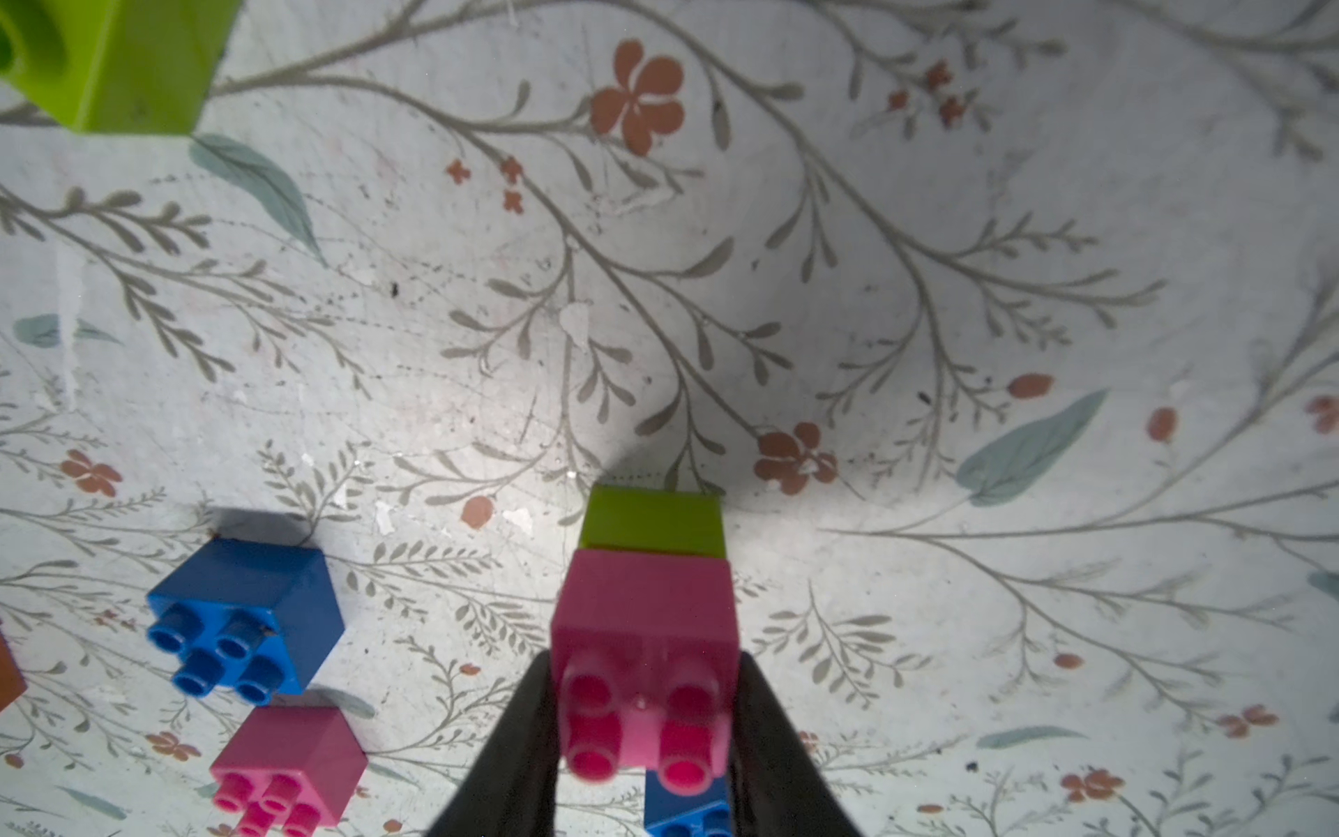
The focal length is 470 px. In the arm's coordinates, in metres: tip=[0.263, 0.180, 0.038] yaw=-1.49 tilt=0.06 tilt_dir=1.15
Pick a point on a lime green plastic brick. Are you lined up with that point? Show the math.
Lime green plastic brick: at (634, 518)
Spot straight below the gripper: (652, 677)
Offset right in the image ≈ -0.005 m
Offset up in the image ≈ 0.022 m
Image right, in the arm's axes = (cos(yaw), sin(yaw)) = (cos(-1.49), sin(-1.49)) = (0.081, -0.997)
Image up, in the arm's axes = (-sin(yaw), cos(yaw)) = (0.997, 0.081)
Move = offset right · image right + offset up · image up = -0.005 · (0.081, -0.997) + 0.022 · (0.997, 0.081) = (0.022, 0.007) m
Goal = tip + move = (0.263, 0.180) + (0.022, 0.007) = (0.285, 0.187) m
Length of the move = √(0.022² + 0.007²) = 0.023 m
Lined up (within 0.02 m)? 0.023 ≥ 0.02, so no
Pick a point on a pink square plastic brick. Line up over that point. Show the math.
Pink square plastic brick: at (644, 629)
Spot straight below the gripper: (652, 677)
Offset right in the image ≈ -0.001 m
Offset up in the image ≈ 0.022 m
Image right, in the arm's axes = (cos(yaw), sin(yaw)) = (cos(-1.49), sin(-1.49)) = (0.081, -0.997)
Image up, in the arm's axes = (-sin(yaw), cos(yaw)) = (0.997, 0.081)
Move = offset right · image right + offset up · image up = -0.001 · (0.081, -0.997) + 0.022 · (0.997, 0.081) = (0.022, 0.003) m
Goal = tip + move = (0.263, 0.180) + (0.022, 0.003) = (0.285, 0.183) m
Length of the move = √(0.022² + 0.003²) = 0.022 m
Lined up to begin with (within 0.02 m)? 0.022 ≥ 0.02, so no
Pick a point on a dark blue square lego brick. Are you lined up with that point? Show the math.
Dark blue square lego brick: at (248, 623)
Spot straight below the gripper: (652, 677)
Offset right in the image ≈ -0.100 m
Offset up in the image ≈ -0.007 m (measured in the arm's xy plane; from this camera angle, the point appears above the landing spot)
Image right, in the arm's axes = (cos(yaw), sin(yaw)) = (cos(-1.49), sin(-1.49)) = (0.081, -0.997)
Image up, in the arm's axes = (-sin(yaw), cos(yaw)) = (0.997, 0.081)
Move = offset right · image right + offset up · image up = -0.100 · (0.081, -0.997) + (-0.007) · (0.997, 0.081) = (-0.015, 0.099) m
Goal = tip + move = (0.263, 0.180) + (-0.015, 0.099) = (0.248, 0.279) m
Length of the move = √((-0.015)² + 0.099²) = 0.100 m
Lined up (within 0.02 m)? 0.100 ≥ 0.02, so no
